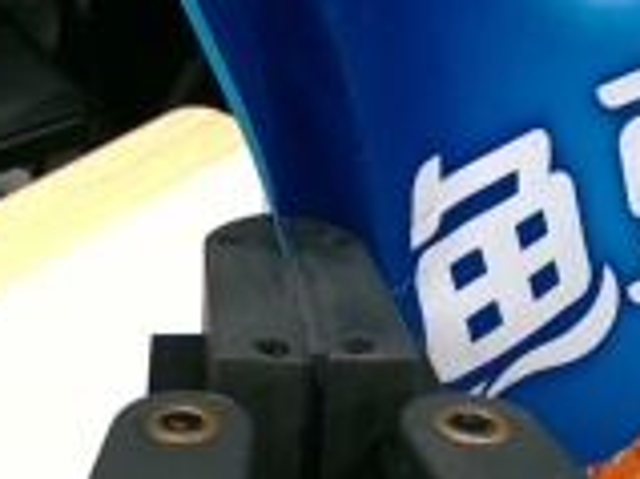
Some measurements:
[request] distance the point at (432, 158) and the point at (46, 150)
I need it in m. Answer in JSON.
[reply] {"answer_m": 0.981}
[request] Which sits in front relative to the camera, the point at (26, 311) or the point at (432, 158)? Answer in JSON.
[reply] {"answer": "point at (432, 158)"}
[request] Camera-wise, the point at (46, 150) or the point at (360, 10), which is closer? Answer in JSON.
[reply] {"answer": "point at (360, 10)"}
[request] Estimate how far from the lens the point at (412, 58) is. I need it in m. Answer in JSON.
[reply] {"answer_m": 0.126}
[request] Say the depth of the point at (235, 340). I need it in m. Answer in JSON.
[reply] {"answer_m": 0.087}
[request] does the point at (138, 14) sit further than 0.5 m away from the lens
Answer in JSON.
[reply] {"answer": true}
